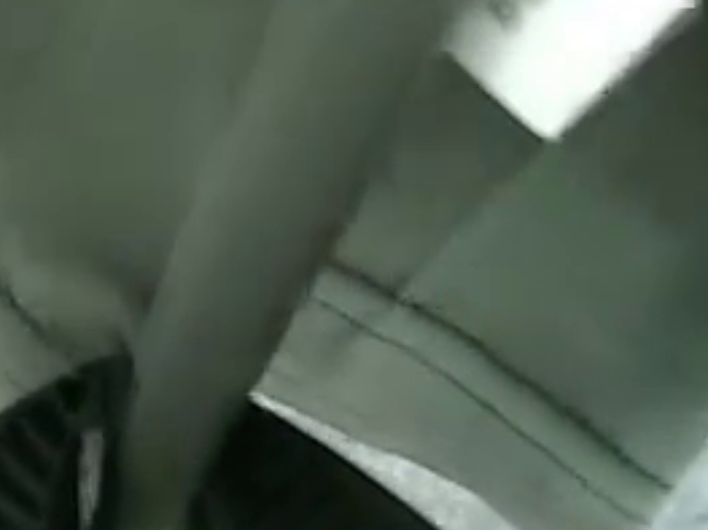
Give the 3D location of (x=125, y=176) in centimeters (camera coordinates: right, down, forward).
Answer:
(-3.0, -1.1, 15.5)

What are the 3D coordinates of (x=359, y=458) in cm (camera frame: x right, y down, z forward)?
(0.1, 2.8, 17.7)

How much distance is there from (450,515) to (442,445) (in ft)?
0.047

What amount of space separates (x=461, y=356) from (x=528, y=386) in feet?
0.034

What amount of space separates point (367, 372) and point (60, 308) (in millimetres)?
43

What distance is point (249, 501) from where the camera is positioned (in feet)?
0.371

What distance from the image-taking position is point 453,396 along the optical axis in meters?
0.173

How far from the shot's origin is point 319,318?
16.8cm

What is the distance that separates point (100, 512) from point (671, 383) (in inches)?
3.38

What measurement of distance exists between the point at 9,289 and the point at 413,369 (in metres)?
0.057

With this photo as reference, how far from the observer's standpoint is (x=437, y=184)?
0.161m

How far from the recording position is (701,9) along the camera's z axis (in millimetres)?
155

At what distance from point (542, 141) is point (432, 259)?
0.021 m

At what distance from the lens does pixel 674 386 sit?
0.175m

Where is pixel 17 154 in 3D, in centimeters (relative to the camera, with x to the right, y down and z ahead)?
(-4.4, -1.4, 15.6)

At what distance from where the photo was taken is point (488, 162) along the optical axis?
0.160 m

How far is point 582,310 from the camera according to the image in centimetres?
16.9

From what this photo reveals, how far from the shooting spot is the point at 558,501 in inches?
7.16
